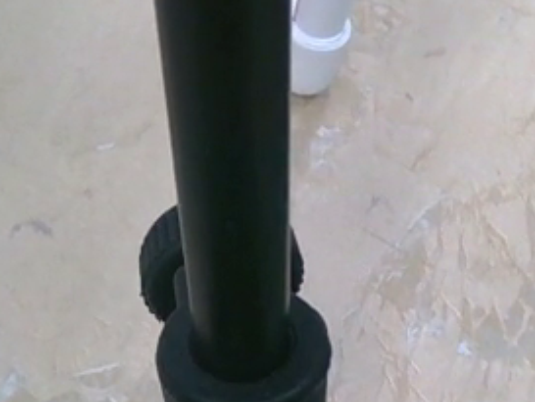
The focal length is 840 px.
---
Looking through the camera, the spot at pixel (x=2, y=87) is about 43 cm away.
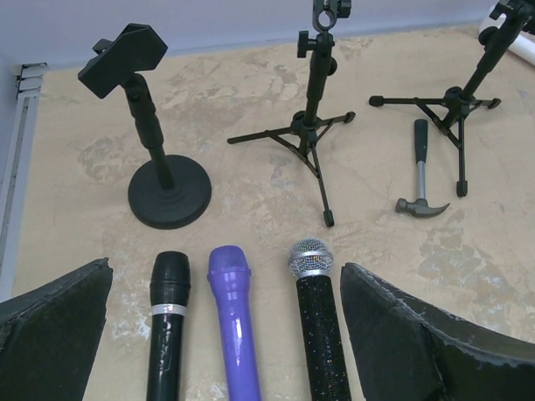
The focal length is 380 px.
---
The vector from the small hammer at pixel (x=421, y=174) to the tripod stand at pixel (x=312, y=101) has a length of 19 cm.
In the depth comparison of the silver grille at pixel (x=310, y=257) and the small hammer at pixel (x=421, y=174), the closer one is the silver grille.
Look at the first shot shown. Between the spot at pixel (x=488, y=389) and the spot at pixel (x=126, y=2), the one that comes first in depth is the spot at pixel (x=488, y=389).
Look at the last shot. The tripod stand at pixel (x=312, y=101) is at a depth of 43 cm.
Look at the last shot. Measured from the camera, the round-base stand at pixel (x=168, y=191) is 48 cm away.
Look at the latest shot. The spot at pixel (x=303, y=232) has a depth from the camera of 48 cm.
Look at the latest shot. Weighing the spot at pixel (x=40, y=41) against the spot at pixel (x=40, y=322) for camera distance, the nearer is the spot at pixel (x=40, y=322).
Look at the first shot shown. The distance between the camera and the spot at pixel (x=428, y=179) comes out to 45 cm.
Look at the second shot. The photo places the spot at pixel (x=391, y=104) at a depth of 60 cm.
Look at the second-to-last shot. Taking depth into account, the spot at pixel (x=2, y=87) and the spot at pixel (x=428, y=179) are 22 cm apart.
